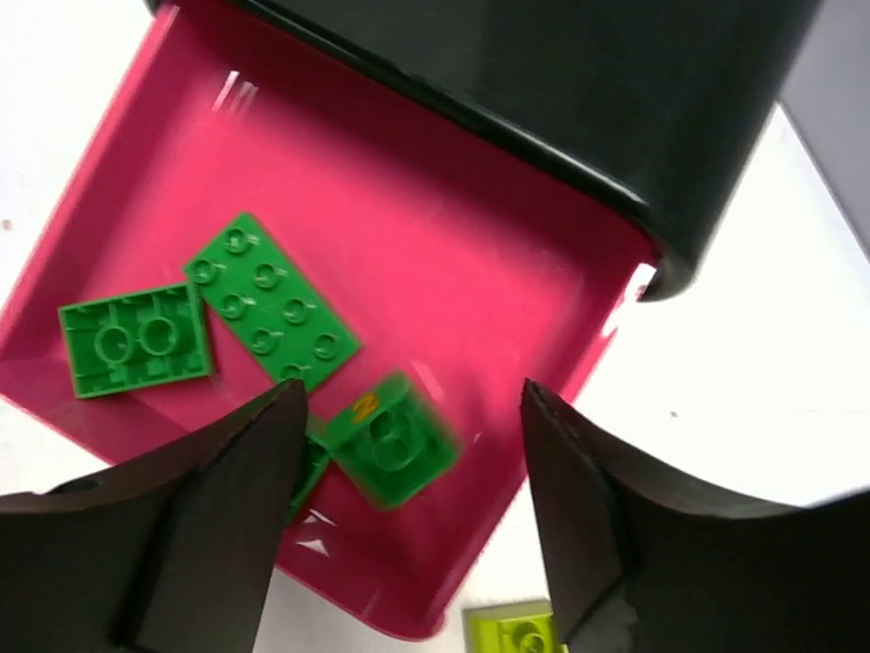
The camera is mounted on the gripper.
If a cloth is pulled across the picture starting from the right edge, which gets covered first: the small green square brick at (133,340) or the dark green studded plastic brick at (388,441)?
1: the small green square brick
2: the dark green studded plastic brick
2: the dark green studded plastic brick
If a cursor that belongs on the small green square brick at (133,340) sat on the dark green studded plastic brick at (388,441) instead, which way would it be off, right or left?
1: left
2: right
2: right
